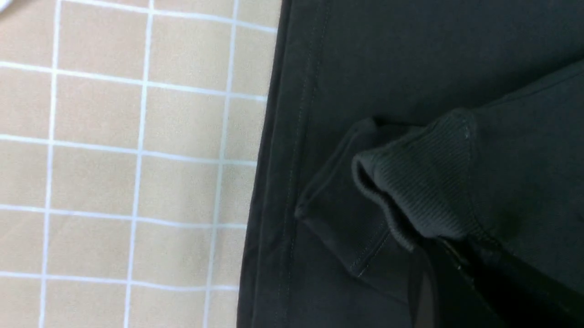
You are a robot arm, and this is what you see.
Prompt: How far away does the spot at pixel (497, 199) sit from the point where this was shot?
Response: around 238 mm

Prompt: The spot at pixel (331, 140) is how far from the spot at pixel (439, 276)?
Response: around 160 mm

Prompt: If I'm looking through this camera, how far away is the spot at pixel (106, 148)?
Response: around 236 mm

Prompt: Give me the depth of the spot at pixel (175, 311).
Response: around 254 mm

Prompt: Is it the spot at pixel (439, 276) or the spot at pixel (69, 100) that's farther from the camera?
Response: the spot at pixel (69, 100)

